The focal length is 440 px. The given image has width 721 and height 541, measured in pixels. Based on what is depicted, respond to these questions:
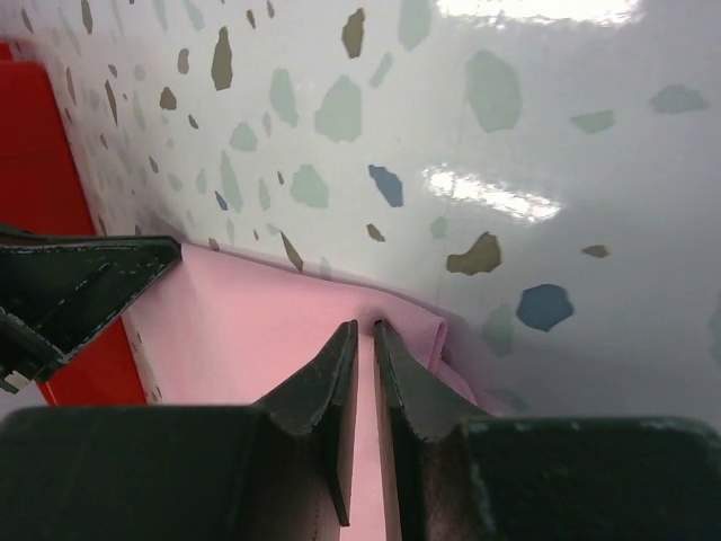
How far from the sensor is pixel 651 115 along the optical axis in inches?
3.23

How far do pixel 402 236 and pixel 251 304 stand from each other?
0.360ft

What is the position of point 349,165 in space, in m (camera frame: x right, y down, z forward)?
(-0.006, -0.036, 0.142)

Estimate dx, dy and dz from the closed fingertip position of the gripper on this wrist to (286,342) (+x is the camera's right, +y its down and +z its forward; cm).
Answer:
(-3.7, 1.2, 5.7)

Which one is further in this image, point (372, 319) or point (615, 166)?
point (372, 319)

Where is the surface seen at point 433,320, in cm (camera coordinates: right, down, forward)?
(2.0, 1.3, 13.7)

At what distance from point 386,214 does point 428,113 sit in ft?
0.11

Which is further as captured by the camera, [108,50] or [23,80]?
[23,80]

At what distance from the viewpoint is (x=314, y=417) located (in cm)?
7.2

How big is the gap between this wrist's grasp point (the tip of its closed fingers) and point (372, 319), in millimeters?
9

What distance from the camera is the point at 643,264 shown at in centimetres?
9.2

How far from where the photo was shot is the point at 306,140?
15.2cm

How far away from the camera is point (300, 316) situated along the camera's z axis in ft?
0.62

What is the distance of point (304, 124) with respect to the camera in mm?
150

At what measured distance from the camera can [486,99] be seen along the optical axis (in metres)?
0.10

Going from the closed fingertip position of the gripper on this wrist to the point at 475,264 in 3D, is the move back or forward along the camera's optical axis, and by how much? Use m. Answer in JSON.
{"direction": "back", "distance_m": 0.027}

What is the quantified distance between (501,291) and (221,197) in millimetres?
146

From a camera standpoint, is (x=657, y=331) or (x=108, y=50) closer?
(x=657, y=331)

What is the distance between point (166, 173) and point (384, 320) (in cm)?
16.6

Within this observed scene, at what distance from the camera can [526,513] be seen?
2.9 cm

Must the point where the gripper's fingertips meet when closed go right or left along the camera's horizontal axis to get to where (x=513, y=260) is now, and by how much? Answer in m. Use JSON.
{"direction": "right", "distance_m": 0.038}

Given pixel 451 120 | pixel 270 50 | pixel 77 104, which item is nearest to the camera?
pixel 451 120

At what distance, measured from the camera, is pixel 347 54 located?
127mm

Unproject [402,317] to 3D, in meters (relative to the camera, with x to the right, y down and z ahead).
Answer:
(0.011, 0.013, 0.147)

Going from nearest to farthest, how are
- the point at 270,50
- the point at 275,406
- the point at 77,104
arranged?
the point at 275,406 < the point at 270,50 < the point at 77,104

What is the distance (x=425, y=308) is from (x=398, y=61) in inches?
2.84

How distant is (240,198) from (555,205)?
0.14m
